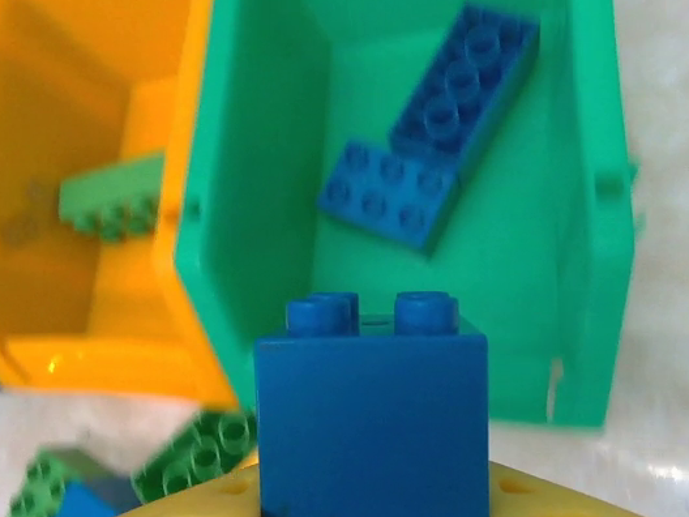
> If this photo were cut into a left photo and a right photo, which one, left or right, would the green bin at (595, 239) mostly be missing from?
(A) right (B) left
B
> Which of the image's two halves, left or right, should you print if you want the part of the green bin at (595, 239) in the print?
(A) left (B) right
B
